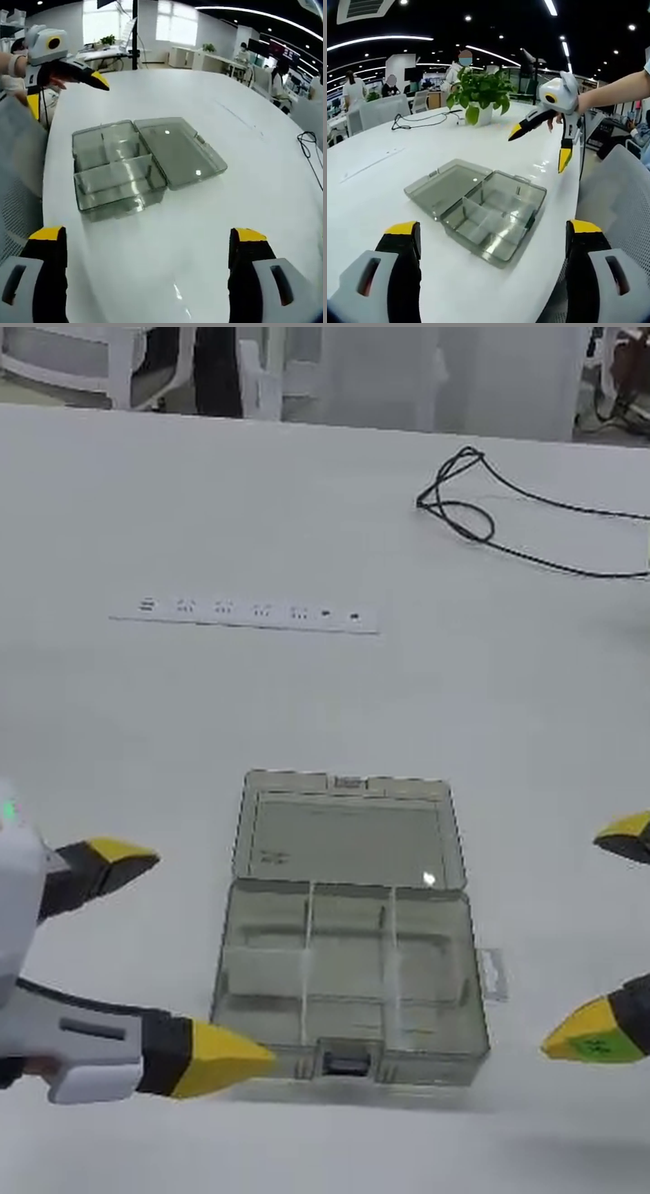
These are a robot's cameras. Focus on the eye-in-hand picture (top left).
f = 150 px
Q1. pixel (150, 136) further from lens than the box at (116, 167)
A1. Yep

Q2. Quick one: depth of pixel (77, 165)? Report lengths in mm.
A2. About 193 millimetres

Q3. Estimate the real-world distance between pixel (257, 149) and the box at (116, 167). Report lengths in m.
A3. About 0.358 metres

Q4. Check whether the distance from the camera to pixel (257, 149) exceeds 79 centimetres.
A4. Nope

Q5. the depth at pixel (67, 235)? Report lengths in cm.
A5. About 15.7 centimetres

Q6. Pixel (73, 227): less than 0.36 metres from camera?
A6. Yep

